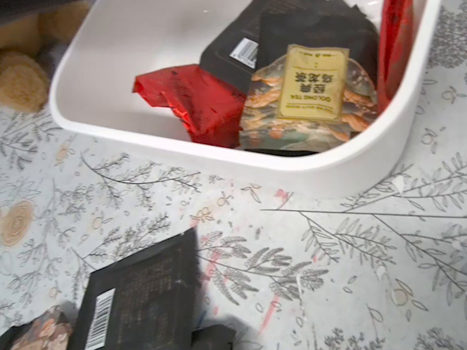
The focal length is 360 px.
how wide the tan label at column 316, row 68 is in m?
0.036 m

